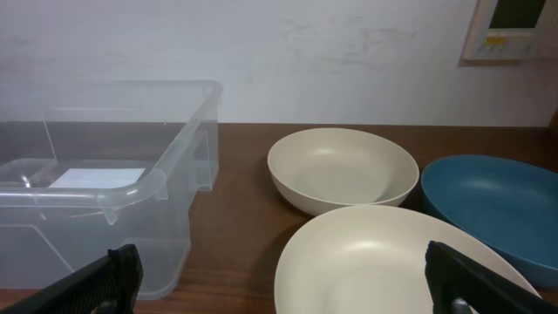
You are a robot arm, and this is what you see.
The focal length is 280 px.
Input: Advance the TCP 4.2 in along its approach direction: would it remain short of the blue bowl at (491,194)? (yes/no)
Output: yes
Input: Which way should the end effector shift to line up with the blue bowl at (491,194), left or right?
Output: right
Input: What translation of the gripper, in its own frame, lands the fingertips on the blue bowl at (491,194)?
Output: right 11.5 in / down 5.4 in / forward 10.1 in
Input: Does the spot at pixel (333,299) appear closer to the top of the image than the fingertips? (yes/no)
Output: no
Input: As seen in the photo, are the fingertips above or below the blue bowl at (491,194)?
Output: below
